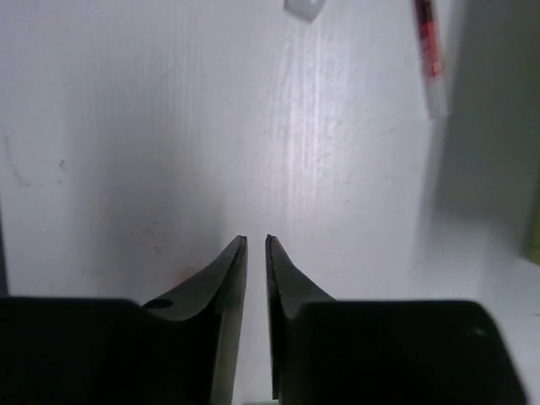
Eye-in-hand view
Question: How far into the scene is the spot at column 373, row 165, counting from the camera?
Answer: 24.5 cm

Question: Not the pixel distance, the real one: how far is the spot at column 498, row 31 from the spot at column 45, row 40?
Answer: 30.9 cm

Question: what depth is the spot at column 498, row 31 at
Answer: 23.4 cm

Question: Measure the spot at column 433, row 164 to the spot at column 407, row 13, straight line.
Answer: 10.8 cm

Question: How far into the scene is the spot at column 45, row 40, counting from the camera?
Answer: 21.0 cm

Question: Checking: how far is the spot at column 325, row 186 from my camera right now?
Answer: 24.5 cm

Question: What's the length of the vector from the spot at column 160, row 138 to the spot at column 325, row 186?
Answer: 12.2 cm

